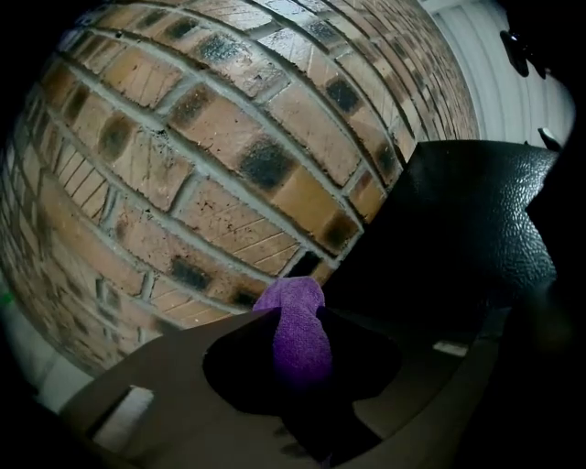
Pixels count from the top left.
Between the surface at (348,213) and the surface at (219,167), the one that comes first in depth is the surface at (219,167).
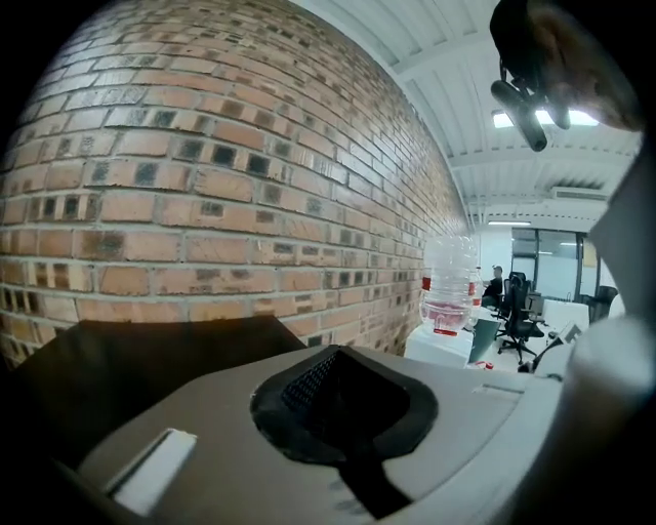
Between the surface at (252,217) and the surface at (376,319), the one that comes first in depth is the surface at (252,217).
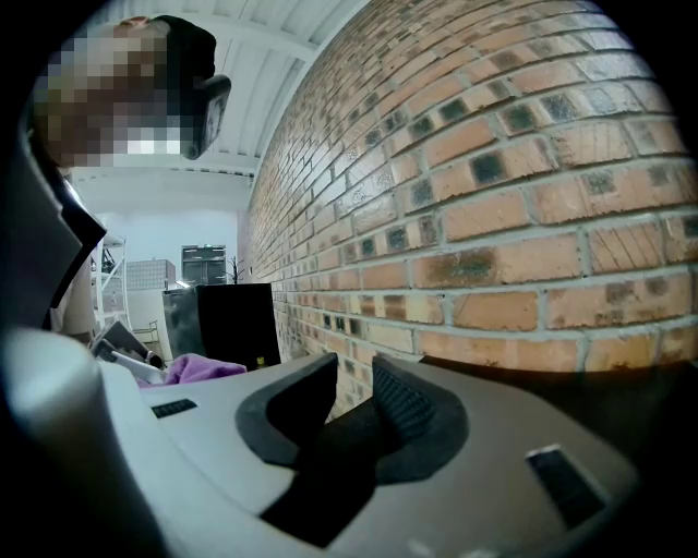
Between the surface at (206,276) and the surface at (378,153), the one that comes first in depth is the surface at (378,153).
